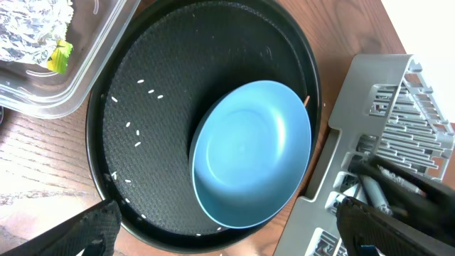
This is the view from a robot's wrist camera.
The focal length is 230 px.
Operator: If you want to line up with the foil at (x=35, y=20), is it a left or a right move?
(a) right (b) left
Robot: b
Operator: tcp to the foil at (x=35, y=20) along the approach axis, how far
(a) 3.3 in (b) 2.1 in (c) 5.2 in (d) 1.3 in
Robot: c
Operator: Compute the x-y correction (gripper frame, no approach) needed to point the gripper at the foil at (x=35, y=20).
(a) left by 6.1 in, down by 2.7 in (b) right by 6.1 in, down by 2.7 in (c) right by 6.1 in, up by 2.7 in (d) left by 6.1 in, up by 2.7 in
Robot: d
